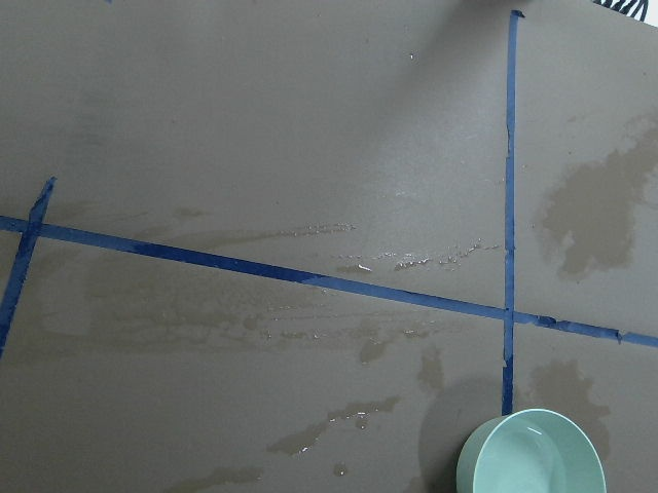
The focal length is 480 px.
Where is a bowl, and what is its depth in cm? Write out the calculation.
Pixel: (531, 451)
Endpoints: (462, 450), (594, 450)
Span in pixels = 594 − 462 = 132 px
Real span ≈ 10.7 cm
Distance = focal length × real span ÷ span in pixels = 480 × 10.7 ÷ 132 = 38.9 cm
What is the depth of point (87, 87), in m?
0.376
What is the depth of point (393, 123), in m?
0.451
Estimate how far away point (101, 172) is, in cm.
36.5
